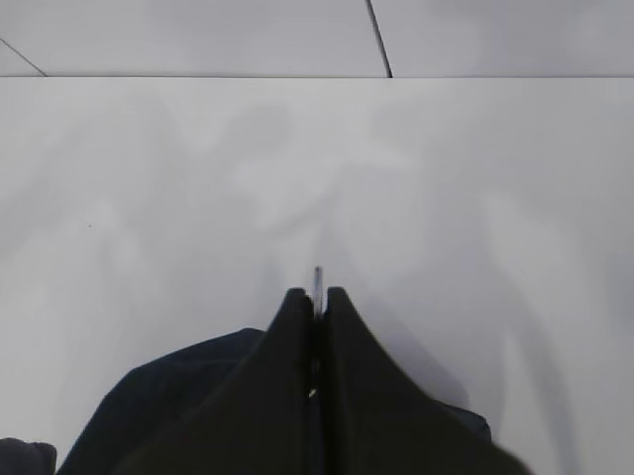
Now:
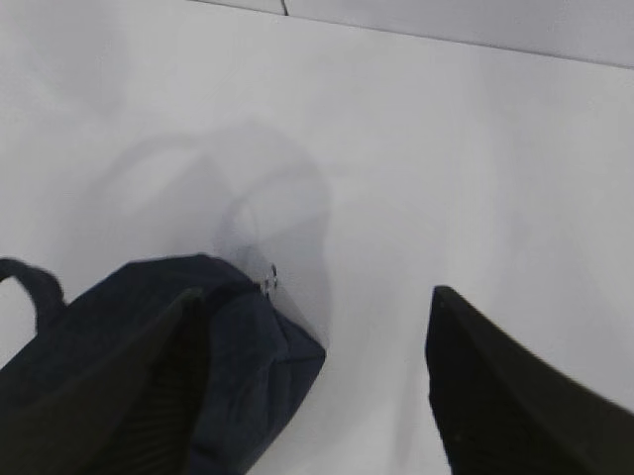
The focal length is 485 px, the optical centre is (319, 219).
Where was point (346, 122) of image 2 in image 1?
[466, 189]
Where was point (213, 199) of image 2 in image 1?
hidden
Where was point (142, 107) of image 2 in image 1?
[209, 202]
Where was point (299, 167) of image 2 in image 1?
[408, 255]
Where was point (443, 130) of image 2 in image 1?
[616, 183]
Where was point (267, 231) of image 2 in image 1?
hidden
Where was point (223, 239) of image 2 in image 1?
hidden
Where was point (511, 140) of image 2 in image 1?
out of view
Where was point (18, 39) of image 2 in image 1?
[84, 147]
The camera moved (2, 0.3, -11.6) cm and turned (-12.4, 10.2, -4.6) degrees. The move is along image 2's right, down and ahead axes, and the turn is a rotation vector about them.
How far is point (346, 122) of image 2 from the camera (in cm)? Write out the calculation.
In image 1: (466, 189)
Lens distortion: small
Without the rotation = (466, 189) rotated by (12.4, -10.2, 4.6) degrees = (385, 92)
Shift in x = 385 − 346 = 39 px
Pixels from centre = 385 − 319 = 66 px
Depth = (focal length × move right − pixels from centre × move ahead) ÷ shift = (485 × 2 − 66 × (-11.6)) ÷ 39 = (970 − (-765.6)) ÷ 39 = 1735.6 ÷ 39 = 44.5 cm
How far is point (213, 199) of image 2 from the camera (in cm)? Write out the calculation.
In image 1: hidden, so can't triangulate
Estimated depth ≈ 45.1 cm
